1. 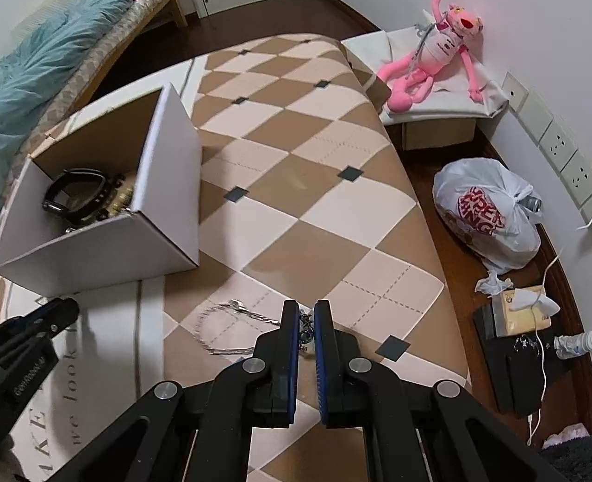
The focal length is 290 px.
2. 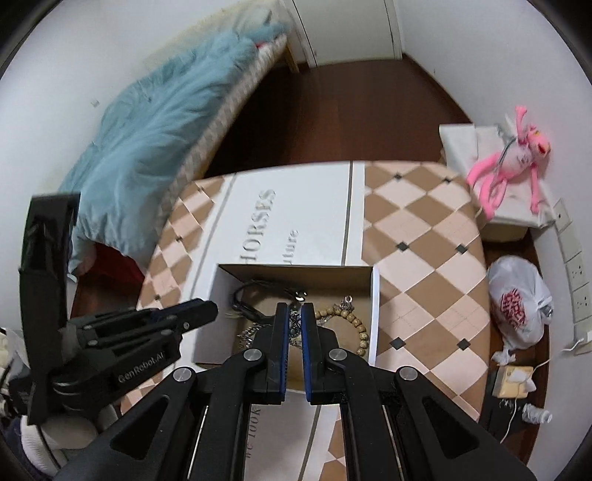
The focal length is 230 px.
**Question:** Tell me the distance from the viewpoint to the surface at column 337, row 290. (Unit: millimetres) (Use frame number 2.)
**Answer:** 269 mm.

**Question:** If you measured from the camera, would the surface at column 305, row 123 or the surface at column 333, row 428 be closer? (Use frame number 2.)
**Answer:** The surface at column 333, row 428.

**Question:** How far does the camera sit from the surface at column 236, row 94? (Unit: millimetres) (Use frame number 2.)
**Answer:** 745 mm.

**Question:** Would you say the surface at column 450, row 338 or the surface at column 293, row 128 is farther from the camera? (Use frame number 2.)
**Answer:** The surface at column 293, row 128.

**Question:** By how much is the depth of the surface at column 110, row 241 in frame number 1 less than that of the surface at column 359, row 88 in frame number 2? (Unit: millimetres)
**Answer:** 1135 mm.

